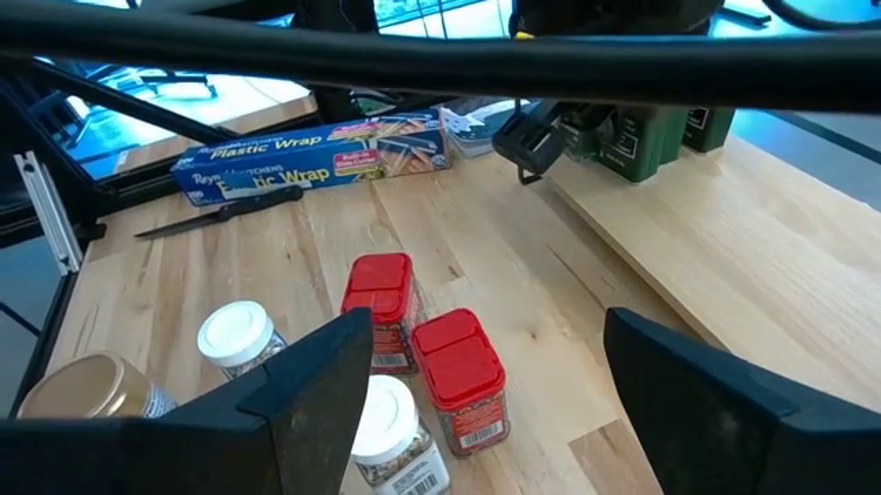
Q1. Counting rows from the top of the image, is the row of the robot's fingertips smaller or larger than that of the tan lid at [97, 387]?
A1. smaller

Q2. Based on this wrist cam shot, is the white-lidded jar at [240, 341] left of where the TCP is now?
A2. yes

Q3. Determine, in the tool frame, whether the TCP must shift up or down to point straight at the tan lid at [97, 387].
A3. down

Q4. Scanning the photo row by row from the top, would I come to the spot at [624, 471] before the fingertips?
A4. no

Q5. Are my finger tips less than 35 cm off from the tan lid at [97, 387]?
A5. yes

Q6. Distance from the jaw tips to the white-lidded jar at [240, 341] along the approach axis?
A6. ~14.4 cm

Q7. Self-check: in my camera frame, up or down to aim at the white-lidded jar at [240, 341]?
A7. down

